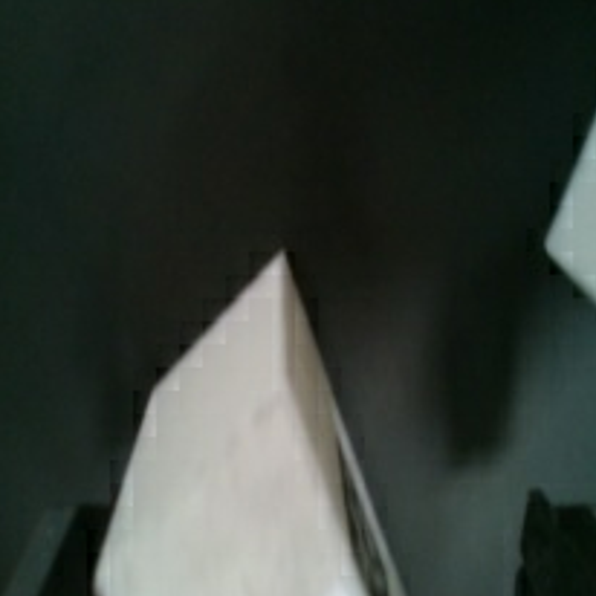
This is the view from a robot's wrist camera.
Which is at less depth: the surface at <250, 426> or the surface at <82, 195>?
The closer one is the surface at <250, 426>.
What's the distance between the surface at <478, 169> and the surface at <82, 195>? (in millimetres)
73 millimeters or so.
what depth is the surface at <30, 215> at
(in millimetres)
83 millimeters from the camera.
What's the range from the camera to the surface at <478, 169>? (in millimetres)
85 millimeters or so.
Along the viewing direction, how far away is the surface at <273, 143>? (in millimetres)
It's 83 millimeters away.
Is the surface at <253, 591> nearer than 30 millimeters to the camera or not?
no
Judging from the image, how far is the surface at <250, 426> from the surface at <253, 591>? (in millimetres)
Close to 13 millimeters.
